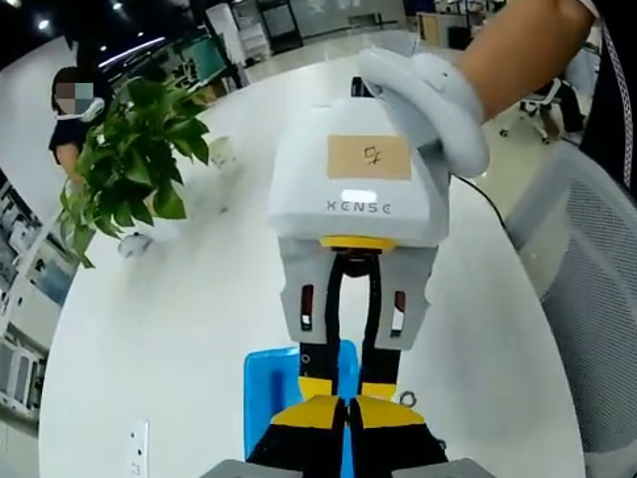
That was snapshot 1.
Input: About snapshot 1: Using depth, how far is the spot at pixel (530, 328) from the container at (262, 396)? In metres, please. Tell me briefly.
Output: My estimate is 0.321 m.
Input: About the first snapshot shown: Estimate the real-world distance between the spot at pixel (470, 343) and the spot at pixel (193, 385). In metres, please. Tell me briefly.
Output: I'd say 0.364 m.
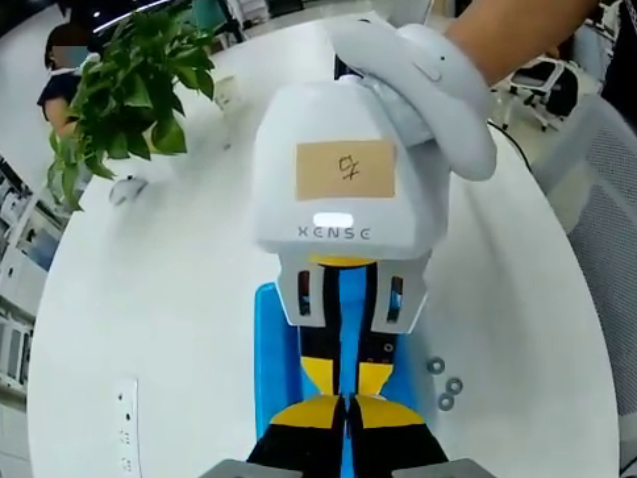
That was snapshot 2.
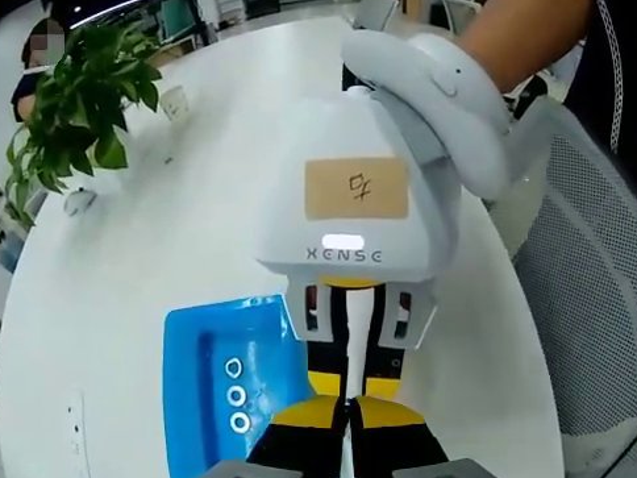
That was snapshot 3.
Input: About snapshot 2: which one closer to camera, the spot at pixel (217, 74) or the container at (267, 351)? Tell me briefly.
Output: The container at (267, 351), it seems.
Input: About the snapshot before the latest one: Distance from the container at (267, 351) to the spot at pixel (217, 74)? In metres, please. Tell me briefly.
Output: Best guess: 1.074 m.
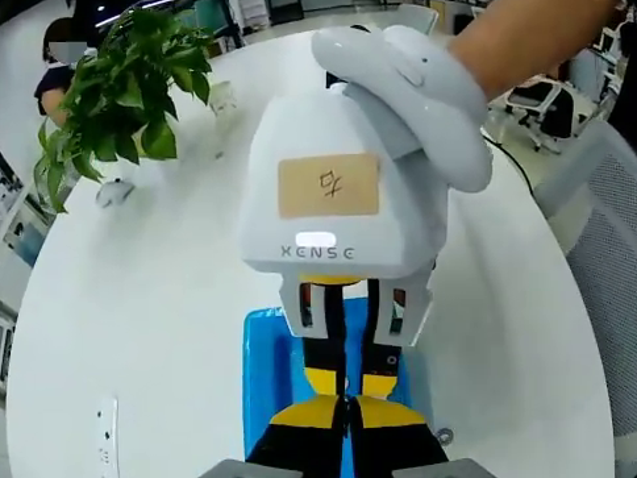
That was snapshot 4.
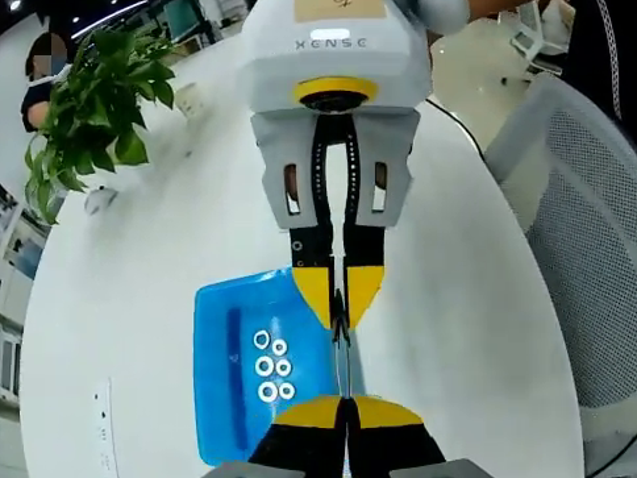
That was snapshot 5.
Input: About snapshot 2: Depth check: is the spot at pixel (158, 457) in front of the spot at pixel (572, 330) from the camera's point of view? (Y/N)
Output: N
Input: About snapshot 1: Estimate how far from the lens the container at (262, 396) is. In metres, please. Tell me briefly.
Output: The camera is 0.268 m from the container at (262, 396).
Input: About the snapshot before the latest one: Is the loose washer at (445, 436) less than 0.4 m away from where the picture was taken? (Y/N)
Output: Y
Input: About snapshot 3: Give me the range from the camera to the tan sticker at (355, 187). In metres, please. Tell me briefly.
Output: It's 0.067 m away.
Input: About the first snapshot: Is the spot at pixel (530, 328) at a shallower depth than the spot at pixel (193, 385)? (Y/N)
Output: Y
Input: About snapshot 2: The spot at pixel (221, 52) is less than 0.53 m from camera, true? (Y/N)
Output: N
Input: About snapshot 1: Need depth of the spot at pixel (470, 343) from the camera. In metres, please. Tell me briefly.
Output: Approximately 0.259 m.
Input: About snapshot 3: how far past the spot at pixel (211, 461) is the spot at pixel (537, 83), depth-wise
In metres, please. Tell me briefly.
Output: The spot at pixel (537, 83) sits 0.974 m further back.
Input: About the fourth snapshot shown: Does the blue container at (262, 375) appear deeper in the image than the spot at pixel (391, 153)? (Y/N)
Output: Y
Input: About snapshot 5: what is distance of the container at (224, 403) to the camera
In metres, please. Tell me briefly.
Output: It's roughly 0.221 m from the lens.
